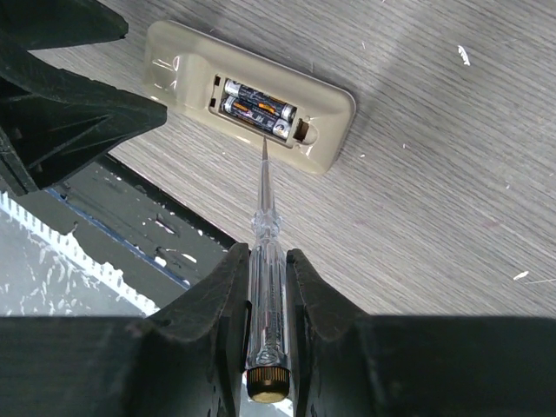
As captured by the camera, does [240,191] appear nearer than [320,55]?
No

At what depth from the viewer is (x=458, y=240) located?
0.709ft

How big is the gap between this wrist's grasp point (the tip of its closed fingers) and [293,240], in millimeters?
113

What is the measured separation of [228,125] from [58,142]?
0.089 m

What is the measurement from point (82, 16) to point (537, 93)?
0.240 meters

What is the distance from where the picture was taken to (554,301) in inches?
8.23

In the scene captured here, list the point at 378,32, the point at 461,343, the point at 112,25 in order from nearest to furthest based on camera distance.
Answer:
the point at 461,343 → the point at 378,32 → the point at 112,25

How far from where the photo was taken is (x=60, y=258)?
0.379 meters

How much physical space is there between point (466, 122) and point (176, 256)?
234 millimetres

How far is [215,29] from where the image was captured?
0.221m

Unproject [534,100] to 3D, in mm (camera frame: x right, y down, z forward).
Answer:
(120, -51, 175)

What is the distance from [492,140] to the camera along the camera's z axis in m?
0.189

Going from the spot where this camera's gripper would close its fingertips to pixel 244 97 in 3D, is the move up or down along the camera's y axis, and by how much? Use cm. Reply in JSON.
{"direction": "up", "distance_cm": 7.9}

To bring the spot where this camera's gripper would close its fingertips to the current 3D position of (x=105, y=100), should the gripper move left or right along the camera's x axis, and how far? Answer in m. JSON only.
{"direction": "left", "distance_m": 0.075}

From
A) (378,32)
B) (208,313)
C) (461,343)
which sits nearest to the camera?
(461,343)

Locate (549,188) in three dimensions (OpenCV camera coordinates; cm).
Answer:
(13.6, -1.0, 18.7)

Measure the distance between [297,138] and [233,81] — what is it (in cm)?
4.8

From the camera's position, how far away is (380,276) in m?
0.246

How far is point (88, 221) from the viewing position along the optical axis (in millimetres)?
337

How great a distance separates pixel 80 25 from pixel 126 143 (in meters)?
0.091

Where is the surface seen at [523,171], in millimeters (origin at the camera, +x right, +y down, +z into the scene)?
(124, -19, 189)

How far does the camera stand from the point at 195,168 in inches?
10.60

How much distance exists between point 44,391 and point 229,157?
0.230 meters

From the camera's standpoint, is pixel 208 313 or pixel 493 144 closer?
pixel 208 313

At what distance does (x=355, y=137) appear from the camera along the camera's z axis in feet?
0.706

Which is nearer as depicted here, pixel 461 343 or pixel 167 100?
pixel 461 343

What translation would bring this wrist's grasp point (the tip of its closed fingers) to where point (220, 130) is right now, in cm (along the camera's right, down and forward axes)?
(-3.1, -6.4, 7.8)
